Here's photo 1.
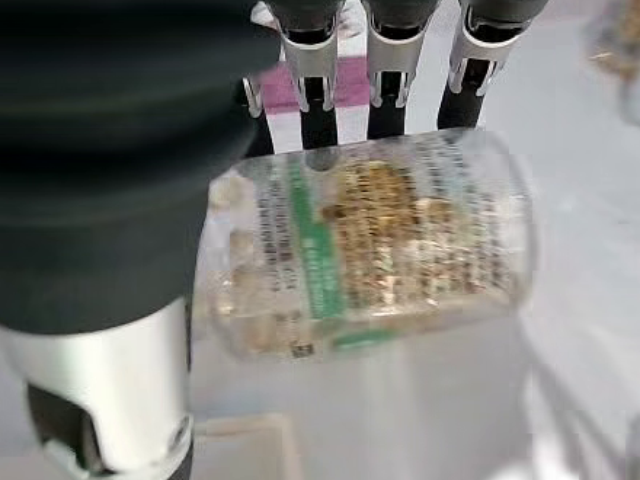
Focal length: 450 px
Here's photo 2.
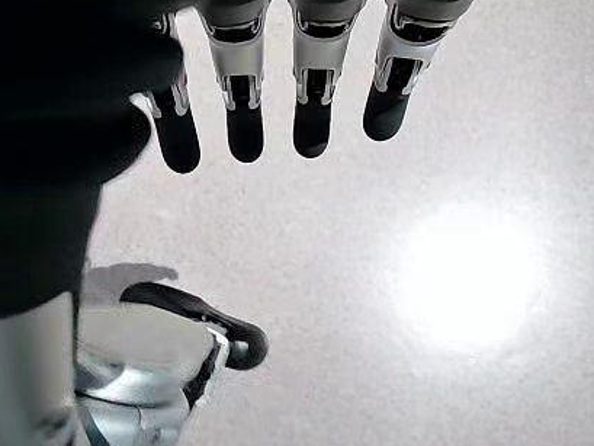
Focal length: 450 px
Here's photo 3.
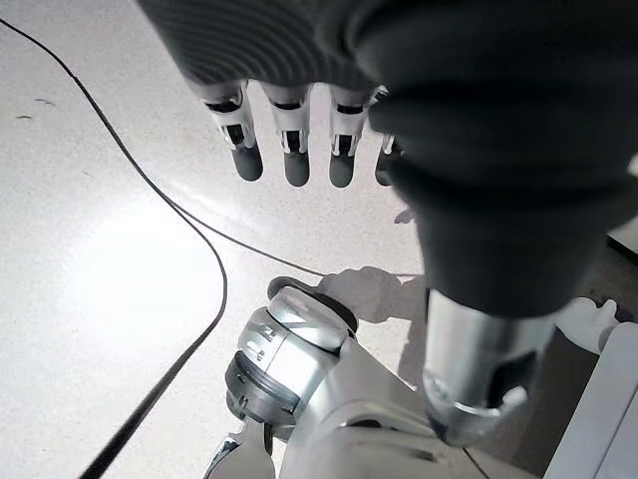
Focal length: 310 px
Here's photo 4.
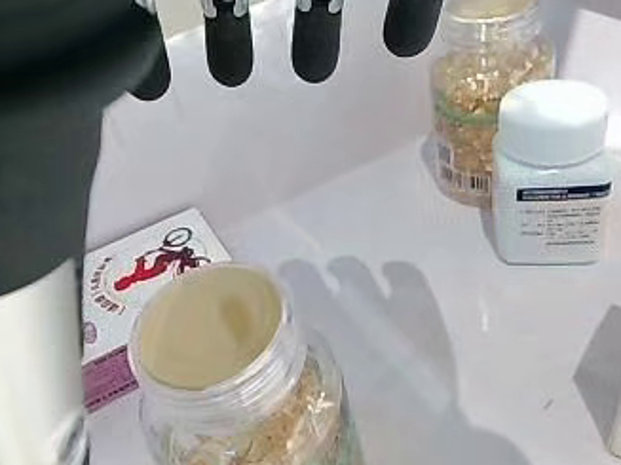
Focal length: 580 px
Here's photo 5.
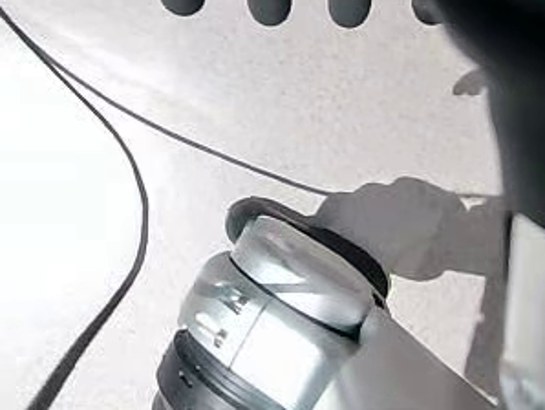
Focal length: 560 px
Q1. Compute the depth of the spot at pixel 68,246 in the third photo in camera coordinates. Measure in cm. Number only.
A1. 62.0

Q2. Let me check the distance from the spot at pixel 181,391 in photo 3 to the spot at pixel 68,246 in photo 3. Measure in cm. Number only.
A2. 36.7

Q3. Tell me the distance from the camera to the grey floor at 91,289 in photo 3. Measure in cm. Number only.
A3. 61.7

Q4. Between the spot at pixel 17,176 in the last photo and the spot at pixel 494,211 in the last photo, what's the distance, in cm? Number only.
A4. 56.2

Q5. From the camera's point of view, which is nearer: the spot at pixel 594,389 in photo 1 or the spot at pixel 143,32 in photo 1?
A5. spot at pixel 143,32 in photo 1

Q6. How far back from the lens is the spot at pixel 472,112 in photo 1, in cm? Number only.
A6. 12.6

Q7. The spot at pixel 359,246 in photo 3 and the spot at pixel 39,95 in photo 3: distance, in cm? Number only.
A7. 74.0

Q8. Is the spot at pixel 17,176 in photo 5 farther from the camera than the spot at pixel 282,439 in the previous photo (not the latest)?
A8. Yes

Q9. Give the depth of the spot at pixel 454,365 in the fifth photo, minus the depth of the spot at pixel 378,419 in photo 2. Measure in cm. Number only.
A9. 9.2

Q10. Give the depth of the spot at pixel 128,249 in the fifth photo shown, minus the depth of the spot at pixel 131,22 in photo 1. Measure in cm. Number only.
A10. 60.3

